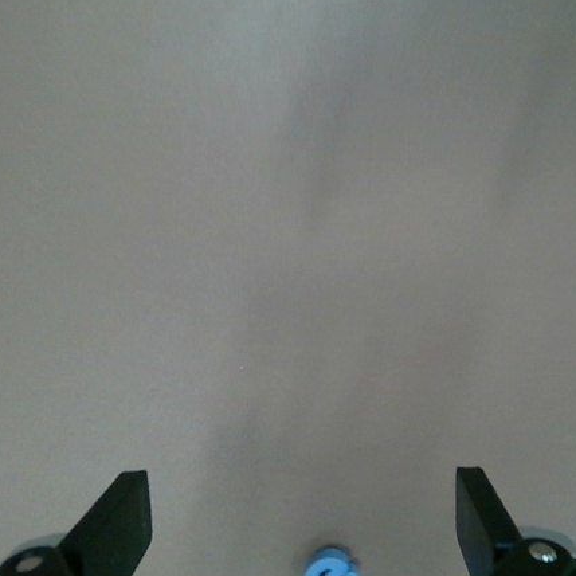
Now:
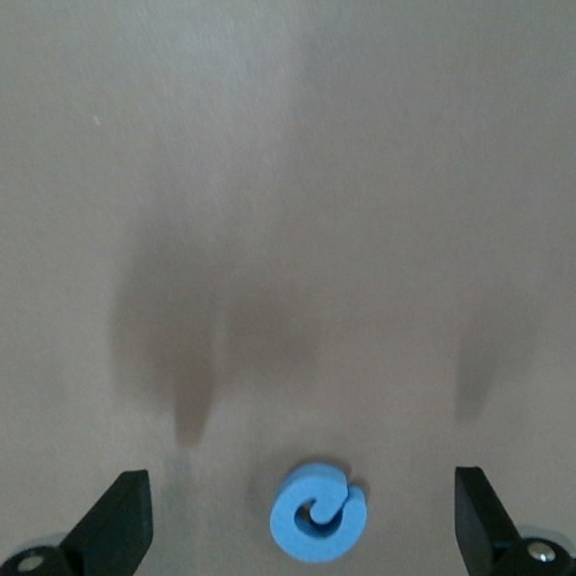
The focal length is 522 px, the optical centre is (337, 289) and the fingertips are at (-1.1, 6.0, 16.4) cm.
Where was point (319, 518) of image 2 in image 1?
out of view
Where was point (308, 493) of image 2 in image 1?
[324, 567]
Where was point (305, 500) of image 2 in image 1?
[323, 570]
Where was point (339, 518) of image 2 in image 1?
out of view
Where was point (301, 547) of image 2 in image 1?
out of view
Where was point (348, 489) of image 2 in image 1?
[348, 564]
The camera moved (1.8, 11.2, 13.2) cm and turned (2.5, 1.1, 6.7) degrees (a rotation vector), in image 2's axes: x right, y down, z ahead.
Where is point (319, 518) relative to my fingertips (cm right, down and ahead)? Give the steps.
Same point in image 1: out of view, so can't triangulate
Depth ≈ 17.3 cm
Right of the camera = (x - centre x) × depth / focal length = (319 - 337) × 17.3 / 522 = -0.6 cm
Down from the camera = (y - centre y) × depth / focal length = (518 - 289) × 17.3 / 522 = 7.6 cm
From the fingertips = (right, down, depth) - fingertips = (-0.6, 7.6, 17.3) - (-1.1, 6.0, 16.4) = (0.5, 1.6, 0.9) cm
Would the fingertips close on that exact spot? maybe
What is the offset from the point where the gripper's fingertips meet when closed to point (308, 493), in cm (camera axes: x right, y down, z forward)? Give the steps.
Same point in image 1: (324, 567)
Lens distortion: small
Without the rotation = (324, 567) rotated by (-2.5, -1.1, -6.7) degrees = (348, 597)
Shift in y = 597 - 493 = 104 px
Pixels from centre = 597 - 289 = 308 px
Depth = (focal length × move down - pixels from centre × move ahead) / shift = (522 × 11.2 - 308 × 13.2) / 104 = (5846.4 - 4065.6) / 104 = 1780.8 / 104 = 17.1 cm
Right of the camera = (x - centre x) × depth / focal length = (308 - 337) × 17.1 / 522 = -1.0 cm
Down from the camera = (y - centre y) × depth / focal length = (493 - 289) × 17.1 / 522 = 6.7 cm
From the fingertips = (right, down, depth) - fingertips = (-1.0, 6.7, 17.1) - (-1.1, 6.0, 16.4) = (0.1, 0.7, 0.7) cm
Would the fingertips close on that exact spot? maybe
